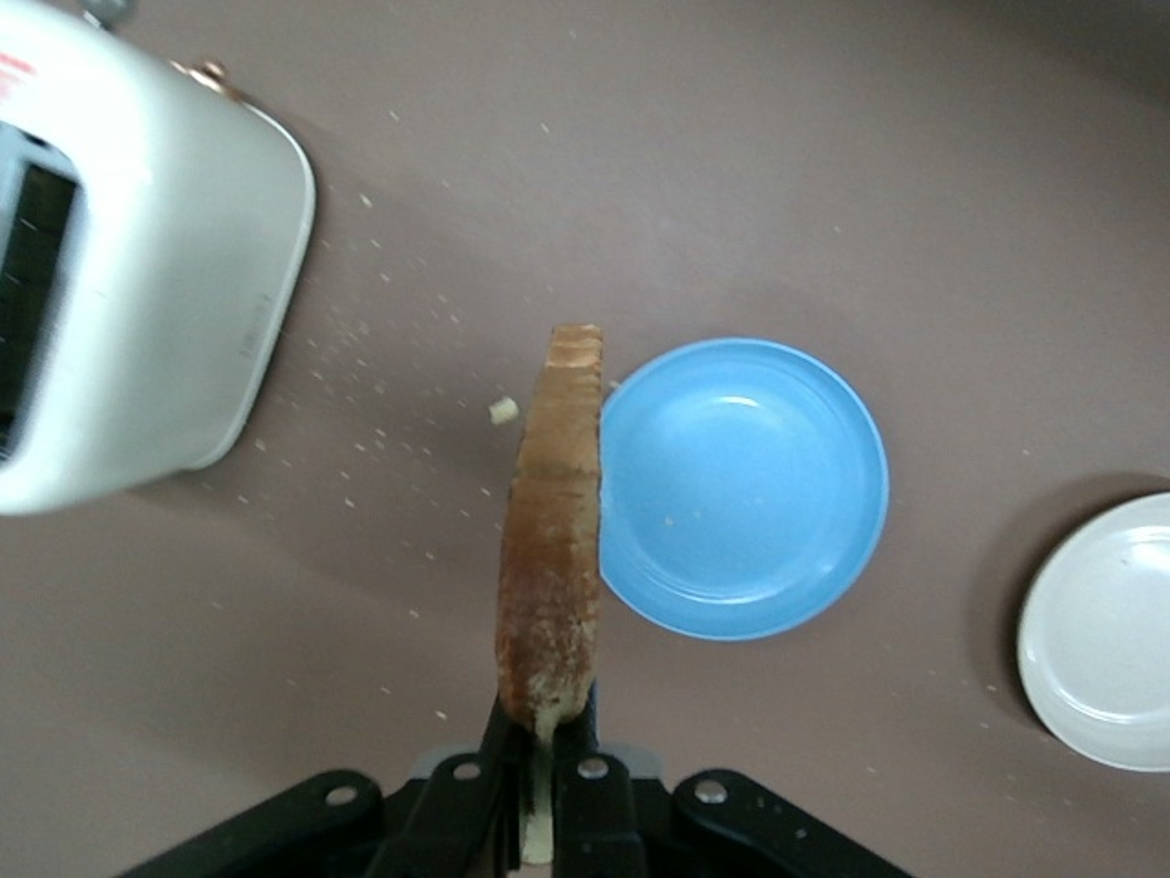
Query: I'm about to grab the bread slice. How wide is it?
Result: 0.7 inches.
Query: For the bread slice and the beige plate, which is farther from the camera?
Result: The beige plate.
